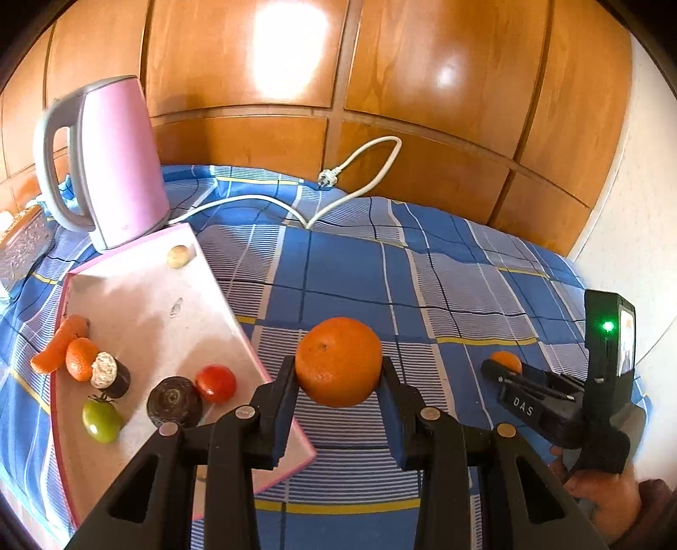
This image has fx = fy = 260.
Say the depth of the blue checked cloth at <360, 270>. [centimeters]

Roughly 30.9 cm from the viewpoint.

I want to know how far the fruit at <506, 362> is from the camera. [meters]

It's 0.208 m away.

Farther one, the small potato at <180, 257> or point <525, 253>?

It would be point <525, 253>.

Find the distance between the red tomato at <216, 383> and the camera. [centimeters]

Around 15.5 cm.

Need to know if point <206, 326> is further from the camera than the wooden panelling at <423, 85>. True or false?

false

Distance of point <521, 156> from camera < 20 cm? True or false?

false

